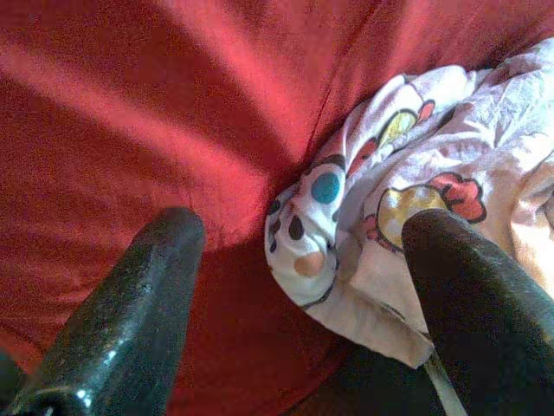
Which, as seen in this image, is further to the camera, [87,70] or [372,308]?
[372,308]

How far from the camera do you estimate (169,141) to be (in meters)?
0.160

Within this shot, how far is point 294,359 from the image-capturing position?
0.450 m

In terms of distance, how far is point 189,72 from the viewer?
139mm

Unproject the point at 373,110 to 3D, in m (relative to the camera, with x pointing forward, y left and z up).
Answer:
(0.302, -0.084, 0.083)

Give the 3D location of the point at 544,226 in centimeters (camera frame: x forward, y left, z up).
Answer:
(24.0, -18.7, -1.4)

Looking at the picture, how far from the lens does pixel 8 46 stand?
98mm

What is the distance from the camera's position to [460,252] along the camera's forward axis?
0.075m

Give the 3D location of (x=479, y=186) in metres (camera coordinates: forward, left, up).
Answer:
(0.262, -0.153, 0.015)

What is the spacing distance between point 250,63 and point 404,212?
6.68 inches

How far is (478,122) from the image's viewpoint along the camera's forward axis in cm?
31.7

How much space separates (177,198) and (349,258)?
16.5cm

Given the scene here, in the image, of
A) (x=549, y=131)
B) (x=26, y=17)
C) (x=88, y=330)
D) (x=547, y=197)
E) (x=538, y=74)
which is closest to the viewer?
(x=88, y=330)

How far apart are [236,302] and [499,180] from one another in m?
0.246

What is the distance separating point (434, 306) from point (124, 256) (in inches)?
2.91

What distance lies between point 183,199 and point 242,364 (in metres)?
0.272

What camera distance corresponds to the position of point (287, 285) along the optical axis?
0.283m

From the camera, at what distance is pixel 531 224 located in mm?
239

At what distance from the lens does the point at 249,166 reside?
23.0 centimetres

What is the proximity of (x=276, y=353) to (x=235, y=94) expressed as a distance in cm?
34.6

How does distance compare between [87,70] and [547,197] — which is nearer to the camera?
[87,70]

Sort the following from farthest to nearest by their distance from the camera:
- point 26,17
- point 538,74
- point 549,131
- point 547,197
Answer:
point 538,74 > point 549,131 > point 547,197 > point 26,17
